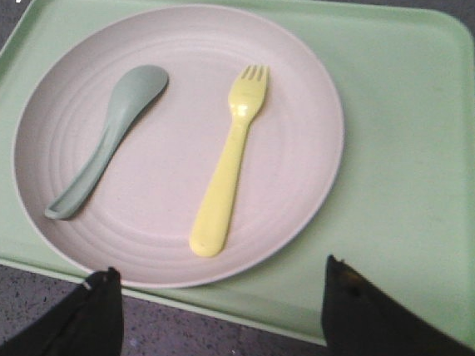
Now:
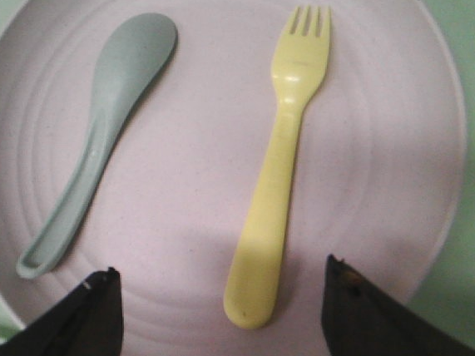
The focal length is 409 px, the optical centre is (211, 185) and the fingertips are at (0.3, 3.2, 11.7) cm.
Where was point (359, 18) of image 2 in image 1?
[285, 72]
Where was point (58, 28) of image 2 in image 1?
[88, 70]
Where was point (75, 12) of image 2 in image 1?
[100, 61]
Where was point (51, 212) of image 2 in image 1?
[71, 182]
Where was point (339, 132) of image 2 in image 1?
[272, 139]
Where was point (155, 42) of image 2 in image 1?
[153, 82]
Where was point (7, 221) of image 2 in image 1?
[39, 186]
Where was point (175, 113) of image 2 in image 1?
[163, 124]
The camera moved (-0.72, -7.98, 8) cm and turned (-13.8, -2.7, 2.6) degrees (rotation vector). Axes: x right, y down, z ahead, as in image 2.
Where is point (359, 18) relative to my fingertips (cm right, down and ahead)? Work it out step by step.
Match in image 1: (285, 72)
Lens distortion: small
Without the rotation = (285, 72) rotated by (13.8, 2.7, -2.6) degrees = (306, -50)
Shift in y = -50 - 18 = -68 px
Pixels from centre = -50 - 185 = -235 px
Depth = (focal length * move down - pixels from centre * move ahead) / shift = (409 * (-7.98) - (-235) * 8) / (-68) = (-3263.82 - (-1880)) / (-68) = -1383.82 / (-68) = 20.4 cm
Right of the camera = (x - centre x) * depth / focal length = (359 - 211) * 20.4 / 409 = 7.4 cm
Down from the camera = (y - centre y) * depth / focal length = (18 - 185) * 20.4 / 409 = -8.3 cm
From the fingertips = (right, down, depth) - fingertips = (7.4, -8.3, 20.4) - (0.3, 3.2, 11.7) = (7.1, -11.5, 8.7) cm
Would closing now pinch that exact spot? no
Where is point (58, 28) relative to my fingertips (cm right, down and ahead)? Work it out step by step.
Match in image 1: (88, 70)
Lens distortion: small
Without the rotation = (88, 70) rotated by (13.8, 2.7, -2.6) degrees = (89, -38)
Shift in y = -38 - 28 = -66 px
Pixels from centre = -38 - 185 = -223 px
Depth = (focal length * move down - pixels from centre * move ahead) / shift = (409 * (-7.98) - (-223) * 8) / (-66) = (-3263.82 - (-1784)) / (-66) = -1479.82 / (-66) = 22.4 cm
Right of the camera = (x - centre x) * depth / focal length = (58 - 211) * 22.4 / 409 = -8.4 cm
Down from the camera = (y - centre y) * depth / focal length = (28 - 185) * 22.4 / 409 = -8.6 cm
From the fingertips = (right, down, depth) - fingertips = (-8.4, -8.6, 22.4) - (0.3, 3.2, 11.7) = (-8.7, -11.8, 10.7) cm
Would closing now pinch that exact spot? no
